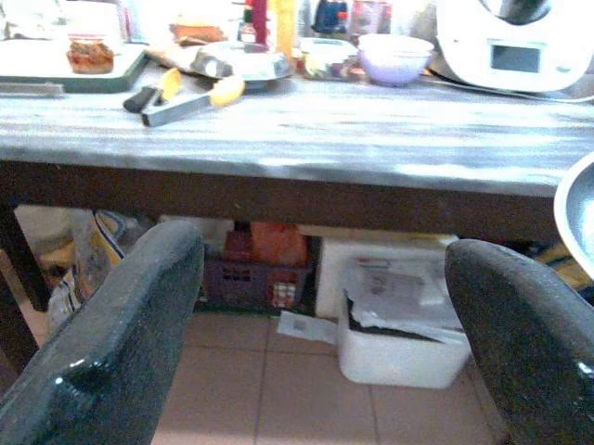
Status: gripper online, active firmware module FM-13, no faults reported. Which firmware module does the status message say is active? The active firmware module is FM-13.
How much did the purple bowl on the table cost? I can't tell the bowl's price from a photo.
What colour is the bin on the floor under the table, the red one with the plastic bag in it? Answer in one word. White
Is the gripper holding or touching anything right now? No, nothing
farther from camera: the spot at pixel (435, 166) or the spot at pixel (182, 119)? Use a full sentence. Comparing how far the spot at pixel (435, 166) and the spot at pixel (182, 119) are from the camera, the farther is the spot at pixel (182, 119).
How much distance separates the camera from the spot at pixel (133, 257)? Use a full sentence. The camera is separated from the spot at pixel (133, 257) by 77 mm.
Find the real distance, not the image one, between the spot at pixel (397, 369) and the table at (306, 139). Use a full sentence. The distance from the spot at pixel (397, 369) to the table at (306, 139) is 701 mm.
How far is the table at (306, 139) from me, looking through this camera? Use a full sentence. Seen from the camera, the table at (306, 139) lies at a depth of 441 mm.
